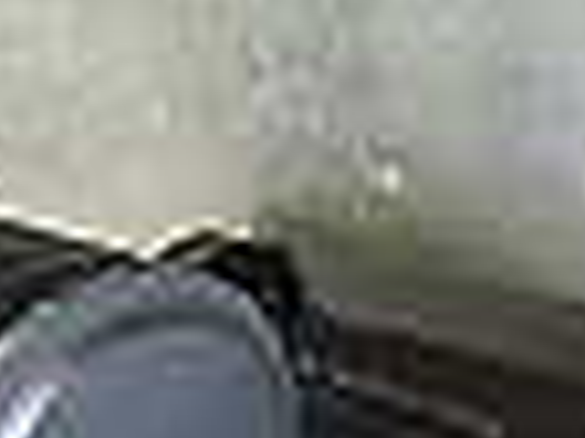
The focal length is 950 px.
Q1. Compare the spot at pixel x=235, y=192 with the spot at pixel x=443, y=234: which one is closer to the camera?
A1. the spot at pixel x=443, y=234

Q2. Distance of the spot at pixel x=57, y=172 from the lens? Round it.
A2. about 1.03 m

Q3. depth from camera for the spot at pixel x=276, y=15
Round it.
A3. about 0.73 m

